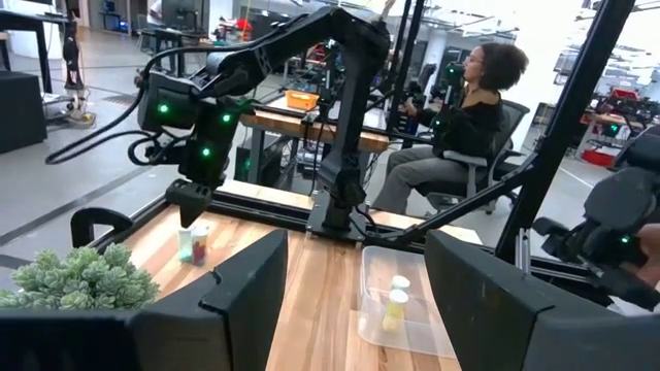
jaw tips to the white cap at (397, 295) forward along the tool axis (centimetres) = 29.4
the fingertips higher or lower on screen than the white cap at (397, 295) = higher
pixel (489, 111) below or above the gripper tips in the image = above
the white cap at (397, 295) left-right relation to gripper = right
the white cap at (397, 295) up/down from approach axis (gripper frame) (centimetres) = down: 24.7
